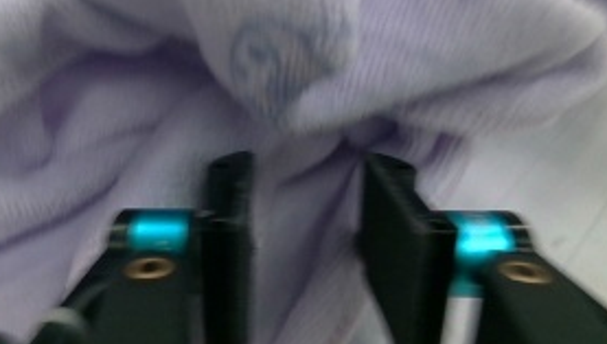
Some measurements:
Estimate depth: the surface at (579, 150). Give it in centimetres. 16.7 centimetres.
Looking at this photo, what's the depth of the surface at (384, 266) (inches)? 3.4 inches.
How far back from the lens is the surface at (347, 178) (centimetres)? 11.7 centimetres.
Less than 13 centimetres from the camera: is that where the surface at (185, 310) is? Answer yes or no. Yes.
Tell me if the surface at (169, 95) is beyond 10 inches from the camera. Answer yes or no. No.
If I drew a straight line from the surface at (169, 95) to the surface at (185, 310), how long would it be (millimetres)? 66 millimetres.
